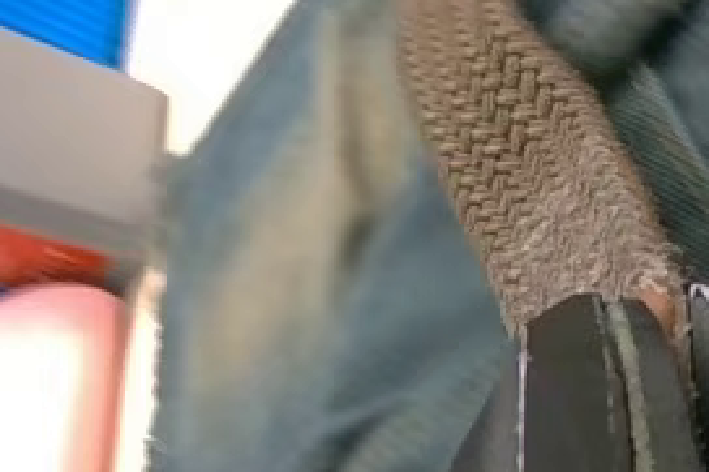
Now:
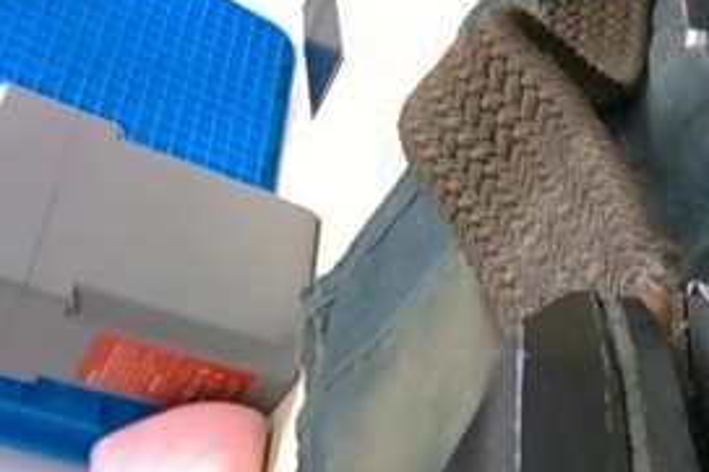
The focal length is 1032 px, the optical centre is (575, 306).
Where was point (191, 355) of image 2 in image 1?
[37, 235]
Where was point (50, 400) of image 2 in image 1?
out of view
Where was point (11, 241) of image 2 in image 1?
out of view
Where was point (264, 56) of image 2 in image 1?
out of view
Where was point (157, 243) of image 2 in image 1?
out of view
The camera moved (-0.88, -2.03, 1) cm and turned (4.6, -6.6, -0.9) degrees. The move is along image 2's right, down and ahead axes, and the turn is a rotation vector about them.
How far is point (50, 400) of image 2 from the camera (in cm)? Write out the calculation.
Match in image 1: out of view, so can't triangulate
Estimated depth: about 49.4 cm
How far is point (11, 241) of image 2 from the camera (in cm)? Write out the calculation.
Match in image 1: out of view, so can't triangulate
Estimated depth: about 43.5 cm
